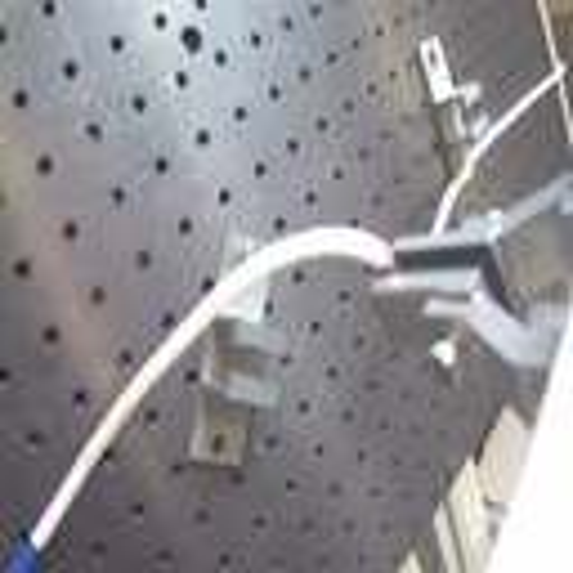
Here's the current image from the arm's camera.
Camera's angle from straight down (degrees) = 36
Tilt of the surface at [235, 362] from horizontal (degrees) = 21
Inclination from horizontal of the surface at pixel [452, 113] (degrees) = 1
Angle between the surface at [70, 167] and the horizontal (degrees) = 0
